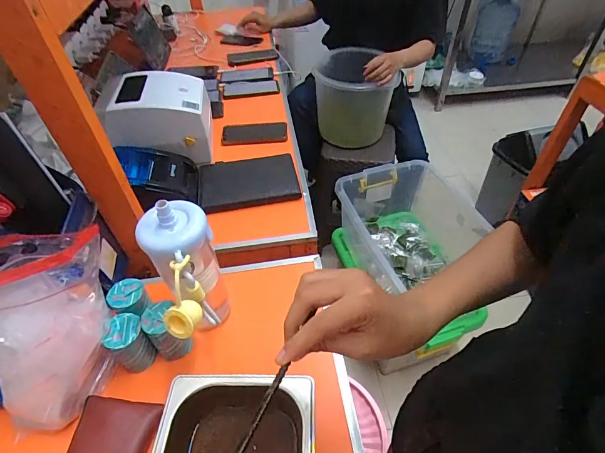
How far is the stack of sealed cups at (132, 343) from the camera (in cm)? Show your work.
Edges: (113, 316), (141, 371)
Actual span ≈ 8.6 cm
Span in pixels = √((141 - 113)² + (371 - 316)²) = 62 px
Focal length ≈ 360 px
Depth = focal length · actual span / span in pixels = 360 · 8.6 / 62 = 49.9 cm
